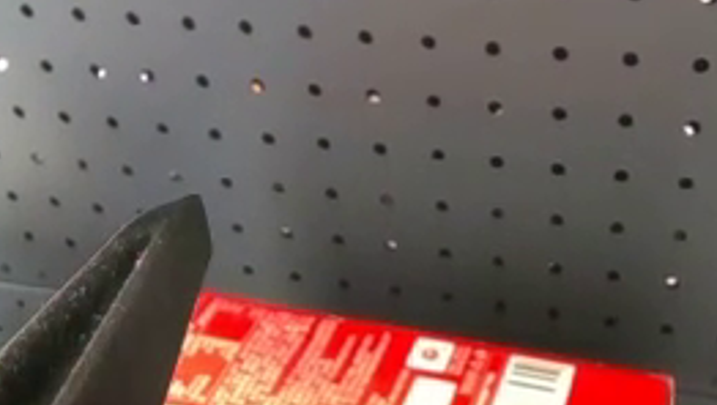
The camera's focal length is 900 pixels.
Question: How far does the camera sit from the spot at pixel (526, 310)?
Answer: 40.1 cm

Question: How far does the camera sit from the spot at pixel (138, 61)?
Answer: 40.3 cm

Question: How far does the camera sit from the spot at pixel (299, 45)?
Answer: 36.7 cm

